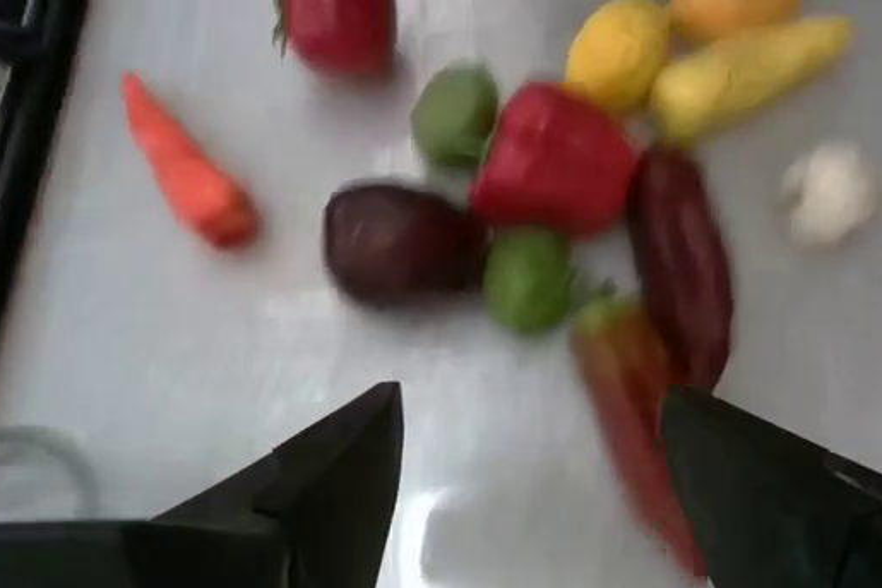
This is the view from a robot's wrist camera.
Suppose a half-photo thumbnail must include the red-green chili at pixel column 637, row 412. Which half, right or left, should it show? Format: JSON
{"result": "right"}

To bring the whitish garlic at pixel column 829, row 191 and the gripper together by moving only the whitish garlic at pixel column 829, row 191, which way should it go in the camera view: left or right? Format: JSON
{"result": "left"}

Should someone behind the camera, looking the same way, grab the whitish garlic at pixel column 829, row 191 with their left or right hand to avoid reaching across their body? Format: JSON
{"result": "right"}

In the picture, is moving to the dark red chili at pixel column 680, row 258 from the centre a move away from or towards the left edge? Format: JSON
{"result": "away from"}

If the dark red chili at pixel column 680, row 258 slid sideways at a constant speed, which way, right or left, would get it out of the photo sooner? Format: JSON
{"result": "right"}

